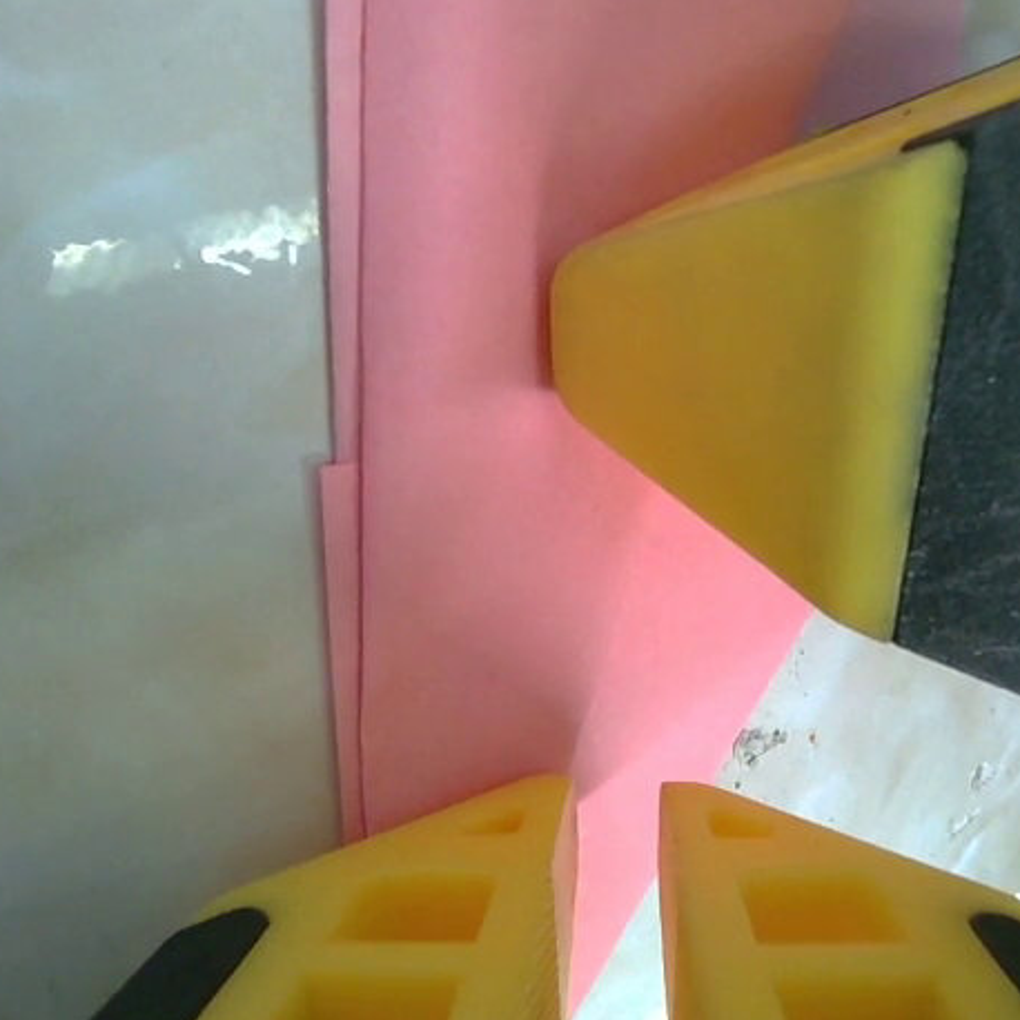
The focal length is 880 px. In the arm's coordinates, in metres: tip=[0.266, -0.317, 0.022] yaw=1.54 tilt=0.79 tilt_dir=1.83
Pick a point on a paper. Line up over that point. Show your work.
Paper: pixel (540, 618)
Spot straight below the gripper: (570, 791)
Error right in the image: about -0.004 m
Error up in the image: about 0.022 m
Image right, in the arm's axes = (cos(yaw), sin(yaw)) = (cos(1.54), sin(1.54)) = (0.031, 1.000)
Image up, in the arm's axes = (-sin(yaw), cos(yaw)) = (-1.000, 0.031)
Move = error right * image right + error up * image up = -0.004 * (0.031, 1.000) + 0.022 * (-1.000, 0.031) = (-0.022, -0.003) m
New position = tip + move = (0.266, -0.317) + (-0.022, -0.003) = (0.244, -0.320) m
Length of the move = sqrt((-0.022)^2 + (-0.003)^2) = 0.022 m
Already lined up (within 0.02 m)? 0.022 >= 0.02, so no
